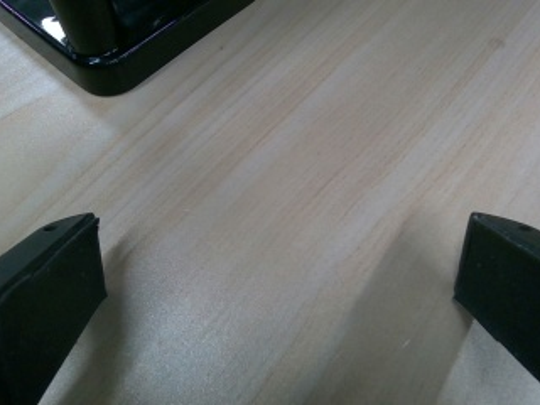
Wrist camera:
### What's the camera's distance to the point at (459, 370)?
around 9.3 cm

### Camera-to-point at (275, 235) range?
around 10.5 cm

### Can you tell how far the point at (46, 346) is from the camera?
around 6.1 cm

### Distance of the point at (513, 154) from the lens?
around 12.4 cm

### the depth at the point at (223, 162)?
around 11.4 cm

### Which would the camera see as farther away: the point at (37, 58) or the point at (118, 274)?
the point at (37, 58)

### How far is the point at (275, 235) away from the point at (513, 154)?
around 8.3 cm

